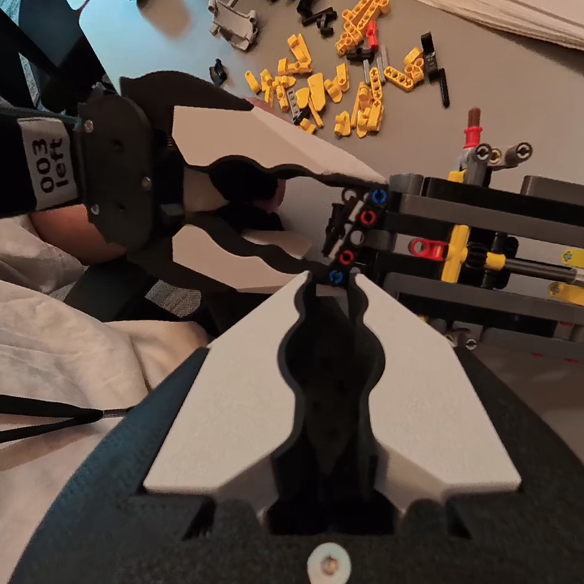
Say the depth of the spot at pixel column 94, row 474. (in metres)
0.068m
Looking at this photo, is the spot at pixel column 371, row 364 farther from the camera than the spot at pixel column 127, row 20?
No
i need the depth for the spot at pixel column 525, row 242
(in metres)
0.221m
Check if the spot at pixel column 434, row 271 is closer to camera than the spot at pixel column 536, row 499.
No
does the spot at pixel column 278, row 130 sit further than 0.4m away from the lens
No
